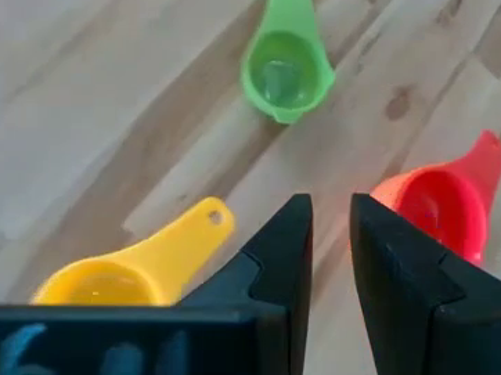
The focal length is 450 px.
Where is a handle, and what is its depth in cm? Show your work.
Location: (170, 256)
Endpoints: (145, 277), (234, 224)
Apparent size = √((234 - 145)² + (277 - 224)²) = 104 px
True size ≈ 6.6 cm
Distance = focal length × true size / apparent size = 450 × 6.6 / 104 = 28.6 cm
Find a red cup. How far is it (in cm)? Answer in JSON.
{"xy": [440, 195], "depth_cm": 34.3}
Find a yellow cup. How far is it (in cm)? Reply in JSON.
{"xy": [140, 274], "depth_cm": 27.0}
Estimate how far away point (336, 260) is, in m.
0.355
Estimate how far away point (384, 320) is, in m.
0.081
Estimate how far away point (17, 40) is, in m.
0.307
